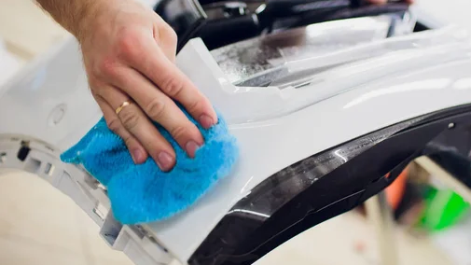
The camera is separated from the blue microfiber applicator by 63.3 cm.
